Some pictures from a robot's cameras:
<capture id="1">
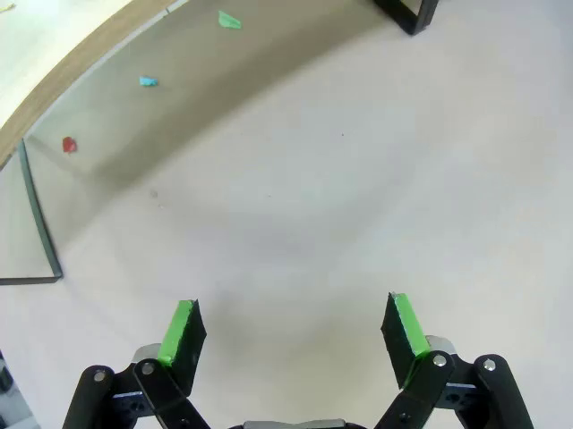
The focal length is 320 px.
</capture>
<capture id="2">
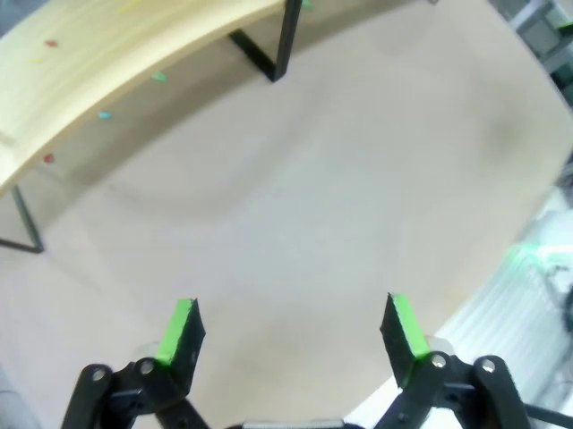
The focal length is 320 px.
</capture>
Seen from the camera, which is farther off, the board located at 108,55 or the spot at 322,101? The spot at 322,101, by depth.
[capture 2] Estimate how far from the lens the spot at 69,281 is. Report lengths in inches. 13.9 inches from the camera.
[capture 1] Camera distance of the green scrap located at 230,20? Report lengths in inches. About 10.4 inches from the camera.
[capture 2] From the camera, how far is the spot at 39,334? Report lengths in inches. 13.1 inches, roughly.
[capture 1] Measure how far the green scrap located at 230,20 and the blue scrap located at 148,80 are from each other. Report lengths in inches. Close to 3.8 inches.
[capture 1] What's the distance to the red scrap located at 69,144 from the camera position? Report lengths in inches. It's about 10.9 inches away.
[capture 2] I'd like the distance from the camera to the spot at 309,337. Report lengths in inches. The spot at 309,337 sits about 15.4 inches away.
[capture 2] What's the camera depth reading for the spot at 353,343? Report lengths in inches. It's 15.6 inches away.
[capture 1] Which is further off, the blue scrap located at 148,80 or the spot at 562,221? The blue scrap located at 148,80.
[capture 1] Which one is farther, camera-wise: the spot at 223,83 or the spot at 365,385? The spot at 223,83 sits farther back.
